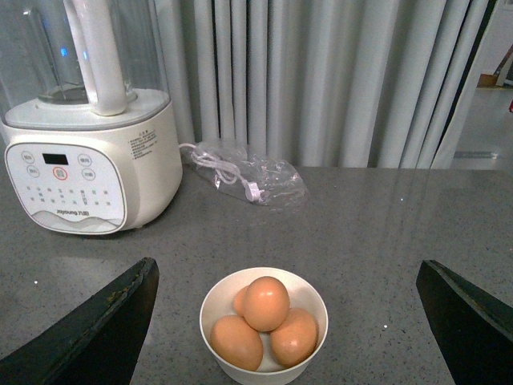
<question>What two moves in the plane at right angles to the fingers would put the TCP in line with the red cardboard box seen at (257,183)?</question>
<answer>This image doesn't seem to have a red cardboard box in it.</answer>
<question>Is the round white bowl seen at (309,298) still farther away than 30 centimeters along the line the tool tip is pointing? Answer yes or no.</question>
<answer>no</answer>
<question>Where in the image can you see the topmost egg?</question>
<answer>(266,303)</answer>
